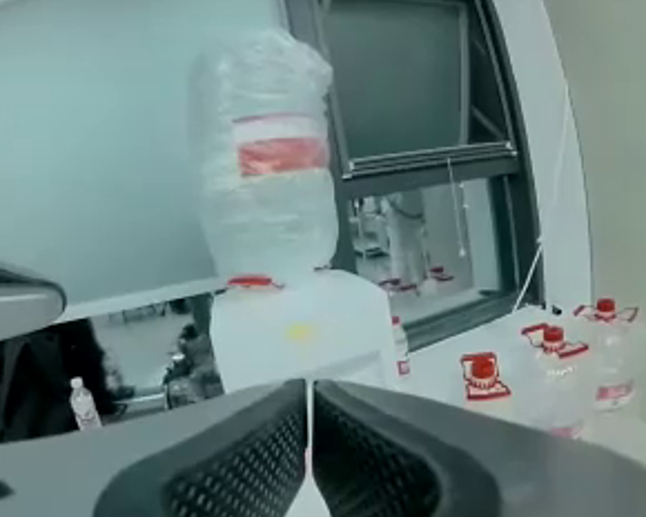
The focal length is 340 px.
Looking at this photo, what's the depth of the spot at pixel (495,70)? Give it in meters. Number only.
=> 1.33
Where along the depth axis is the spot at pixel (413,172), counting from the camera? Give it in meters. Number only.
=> 1.25
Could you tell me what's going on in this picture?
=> A robot gripper with dark textured fingers points toward a white box-like unit with a large plastic-wrapped bottle on it, beside a window and several clear jugs with red caps.
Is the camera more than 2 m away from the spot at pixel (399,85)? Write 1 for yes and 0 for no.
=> 0
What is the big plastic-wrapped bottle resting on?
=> It is resting on top of a white box-like unit.
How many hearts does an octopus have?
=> An octopus has three hearts.
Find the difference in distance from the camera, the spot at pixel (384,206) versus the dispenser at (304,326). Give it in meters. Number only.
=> 0.99
